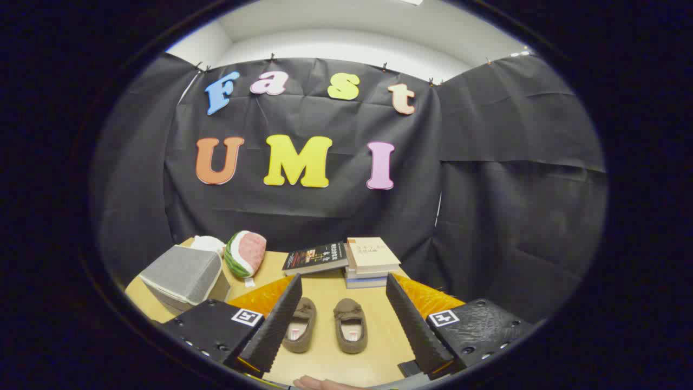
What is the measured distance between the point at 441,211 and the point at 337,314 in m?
0.988

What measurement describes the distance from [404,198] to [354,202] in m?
0.325

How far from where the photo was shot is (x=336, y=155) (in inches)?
37.50

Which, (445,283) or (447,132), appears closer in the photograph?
(445,283)

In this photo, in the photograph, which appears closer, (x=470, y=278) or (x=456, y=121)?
(x=470, y=278)

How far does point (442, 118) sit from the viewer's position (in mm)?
1034

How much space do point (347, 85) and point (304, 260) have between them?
1.169 meters

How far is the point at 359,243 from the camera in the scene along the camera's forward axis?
2.364 feet

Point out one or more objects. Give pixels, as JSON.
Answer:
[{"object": "wooden table", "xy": [325, 363]}]

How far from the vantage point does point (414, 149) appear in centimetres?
106.5

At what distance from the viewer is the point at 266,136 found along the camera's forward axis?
2.769 feet

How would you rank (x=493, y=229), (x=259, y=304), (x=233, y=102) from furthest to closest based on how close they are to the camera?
(x=233, y=102)
(x=493, y=229)
(x=259, y=304)

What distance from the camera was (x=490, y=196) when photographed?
2.331 ft

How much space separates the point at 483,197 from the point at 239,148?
140.3cm

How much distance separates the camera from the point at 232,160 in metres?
0.810

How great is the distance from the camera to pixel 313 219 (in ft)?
3.130

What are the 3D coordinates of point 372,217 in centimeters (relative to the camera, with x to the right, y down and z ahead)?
(12.4, 13.6, 103.9)

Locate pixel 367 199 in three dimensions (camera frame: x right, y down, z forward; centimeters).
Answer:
(9.6, 1.3, 101.8)
